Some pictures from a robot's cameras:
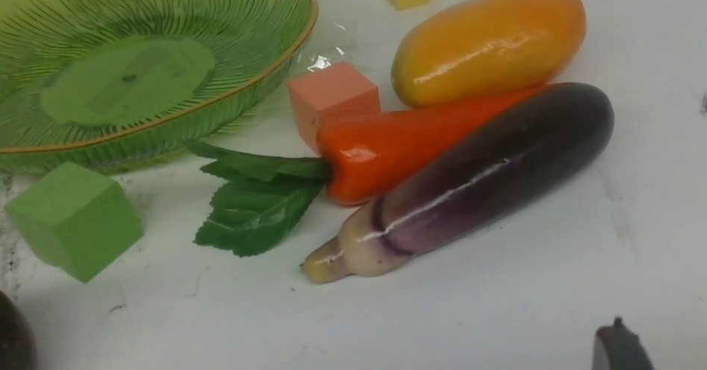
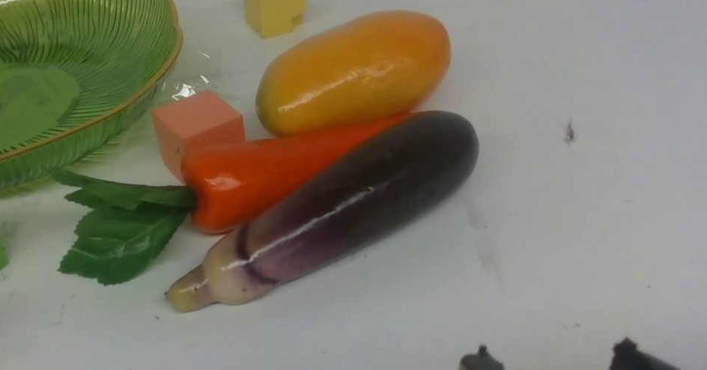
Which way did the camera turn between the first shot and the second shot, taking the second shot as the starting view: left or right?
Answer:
Left.
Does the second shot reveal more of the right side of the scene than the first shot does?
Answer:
Yes.
